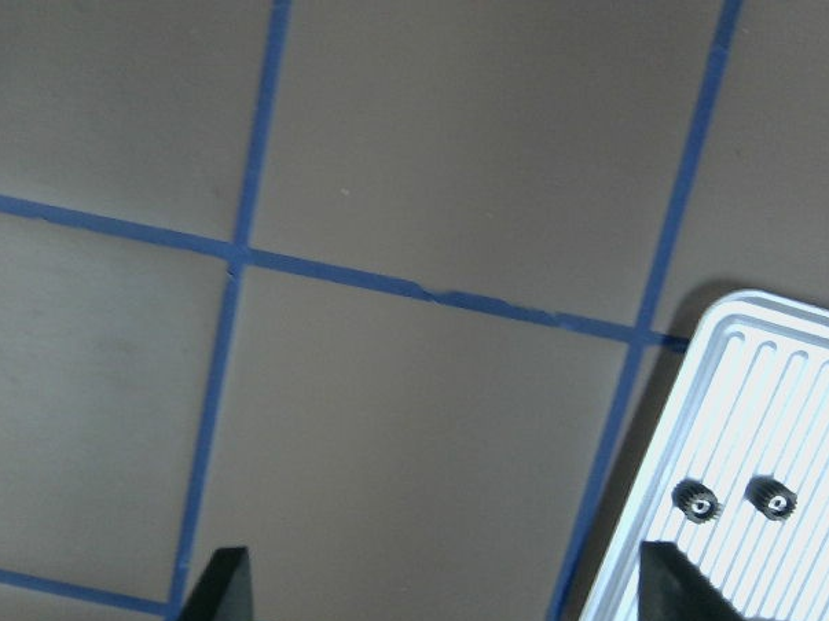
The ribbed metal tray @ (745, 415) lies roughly 29.9cm from the fingertips.
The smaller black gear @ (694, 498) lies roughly 28.3cm from the fingertips.
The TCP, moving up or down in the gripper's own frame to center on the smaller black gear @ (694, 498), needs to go 6.8cm down.
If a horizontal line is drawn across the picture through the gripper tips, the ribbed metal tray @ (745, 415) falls above it.
